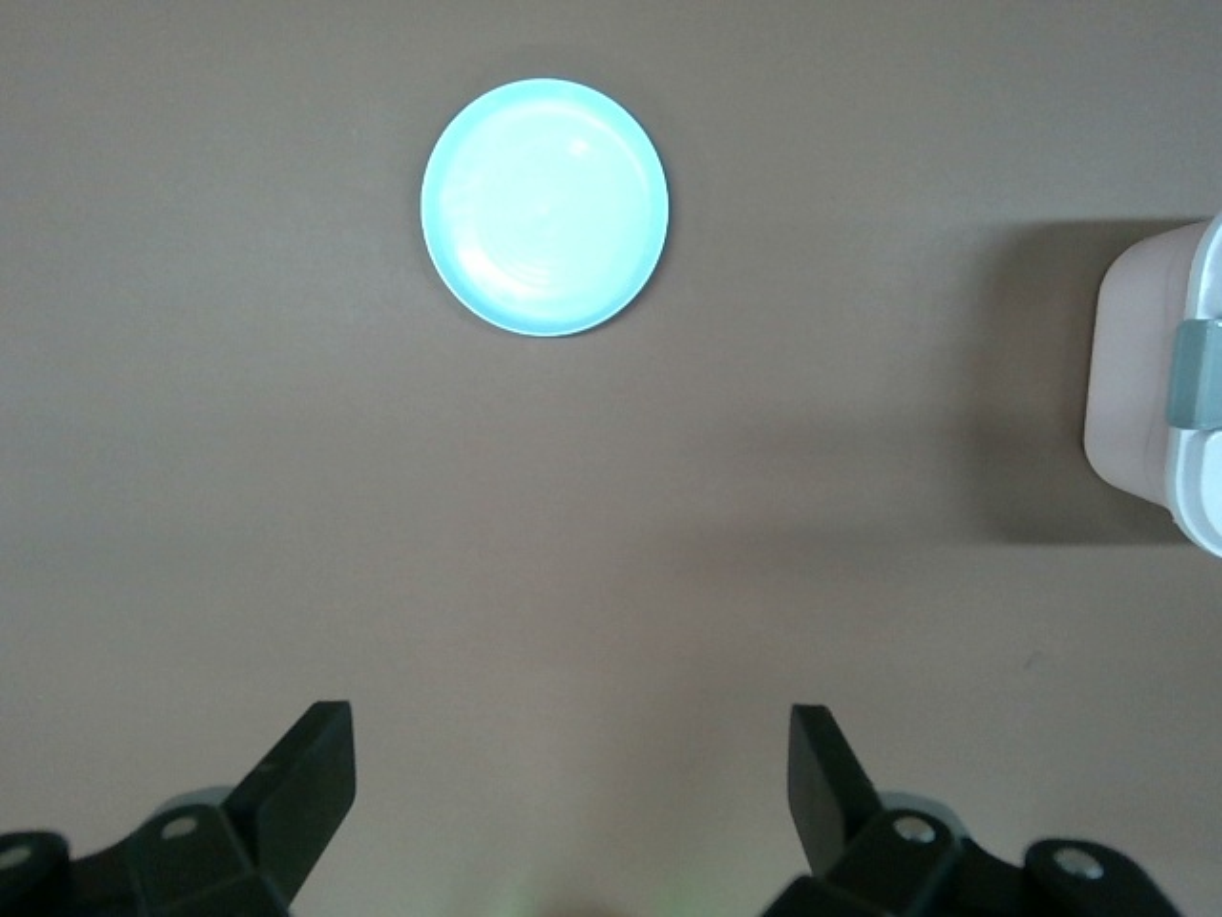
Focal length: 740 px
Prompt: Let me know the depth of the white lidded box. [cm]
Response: 49.5 cm

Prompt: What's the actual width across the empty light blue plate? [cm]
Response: 18.6 cm

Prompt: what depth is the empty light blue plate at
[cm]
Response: 56.0 cm

